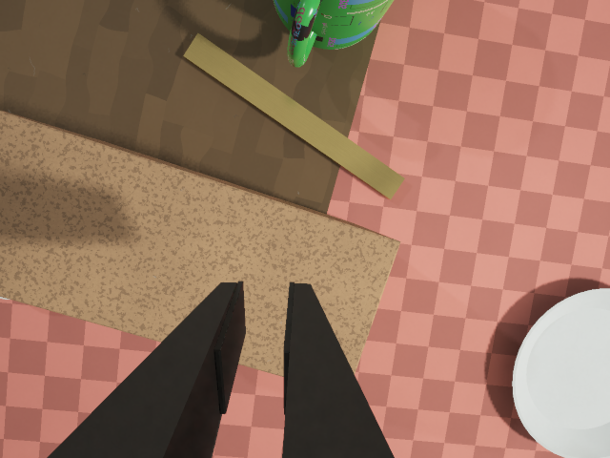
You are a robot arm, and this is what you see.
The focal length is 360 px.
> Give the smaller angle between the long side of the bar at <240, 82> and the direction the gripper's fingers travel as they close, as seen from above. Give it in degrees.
33°
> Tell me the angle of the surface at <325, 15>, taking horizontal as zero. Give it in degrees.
88°
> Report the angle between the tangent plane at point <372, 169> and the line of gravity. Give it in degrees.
90°
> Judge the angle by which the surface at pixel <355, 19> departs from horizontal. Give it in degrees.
88°
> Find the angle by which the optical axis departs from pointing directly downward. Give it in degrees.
6°
